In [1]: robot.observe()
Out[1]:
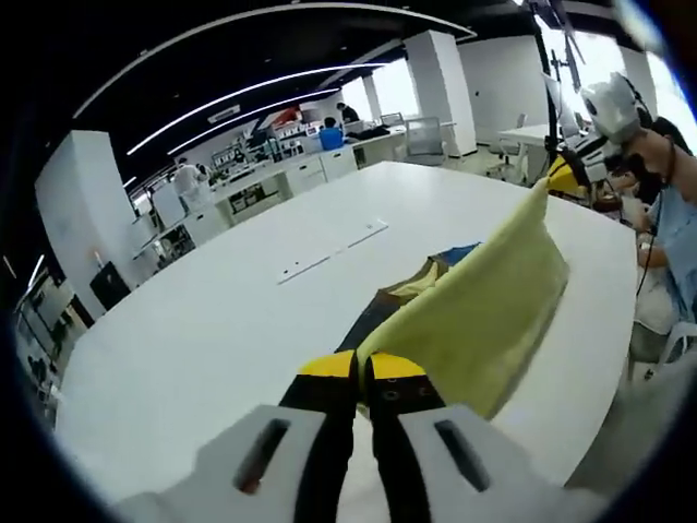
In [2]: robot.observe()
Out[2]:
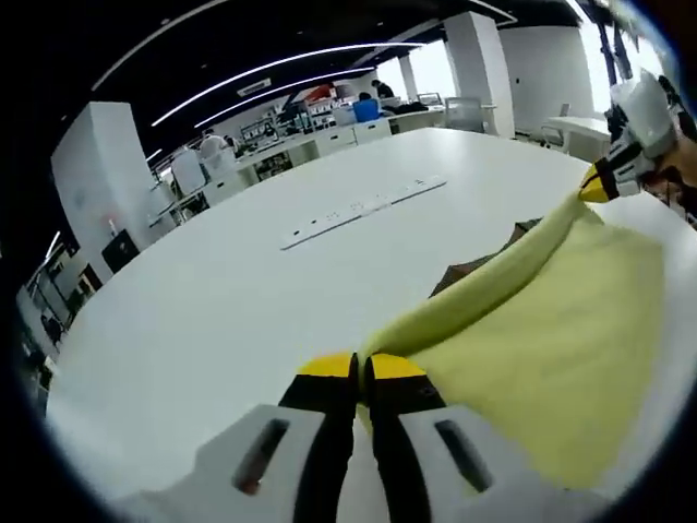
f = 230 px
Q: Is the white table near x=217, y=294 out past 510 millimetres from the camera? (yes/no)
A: No
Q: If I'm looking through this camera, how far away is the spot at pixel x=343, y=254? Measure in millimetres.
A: 270
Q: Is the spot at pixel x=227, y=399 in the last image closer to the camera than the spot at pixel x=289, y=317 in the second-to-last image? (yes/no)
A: Yes
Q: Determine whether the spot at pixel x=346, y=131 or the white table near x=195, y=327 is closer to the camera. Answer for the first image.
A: white table near x=195, y=327
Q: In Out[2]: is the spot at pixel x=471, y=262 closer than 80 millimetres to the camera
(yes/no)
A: No
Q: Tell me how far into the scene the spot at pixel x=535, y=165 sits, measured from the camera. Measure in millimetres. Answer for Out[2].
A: 342
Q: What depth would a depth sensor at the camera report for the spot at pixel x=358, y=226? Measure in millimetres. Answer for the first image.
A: 593
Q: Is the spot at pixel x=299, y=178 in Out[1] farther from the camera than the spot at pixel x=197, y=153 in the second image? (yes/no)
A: Yes
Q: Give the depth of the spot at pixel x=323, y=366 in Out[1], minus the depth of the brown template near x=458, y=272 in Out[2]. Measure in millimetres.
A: -91
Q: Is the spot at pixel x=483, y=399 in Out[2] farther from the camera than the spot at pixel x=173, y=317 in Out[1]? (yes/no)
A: No
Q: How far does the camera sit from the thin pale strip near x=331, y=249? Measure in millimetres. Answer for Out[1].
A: 534
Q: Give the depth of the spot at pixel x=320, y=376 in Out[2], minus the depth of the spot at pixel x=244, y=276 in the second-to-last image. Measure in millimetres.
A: -456
